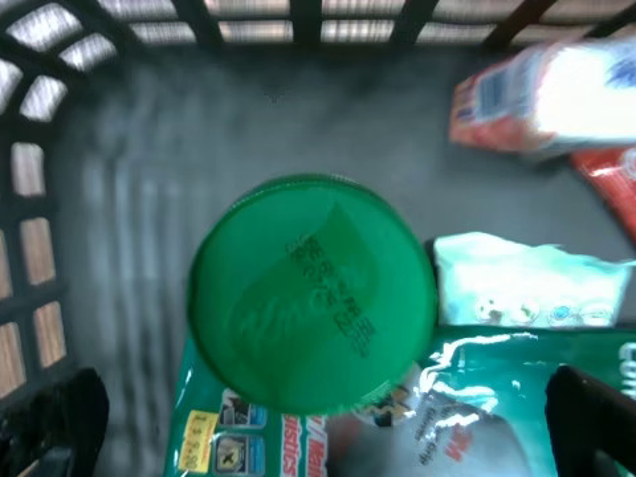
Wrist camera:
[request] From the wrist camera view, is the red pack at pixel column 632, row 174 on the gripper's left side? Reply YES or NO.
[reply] NO
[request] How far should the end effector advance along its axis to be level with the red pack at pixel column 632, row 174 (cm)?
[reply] 10.9 cm
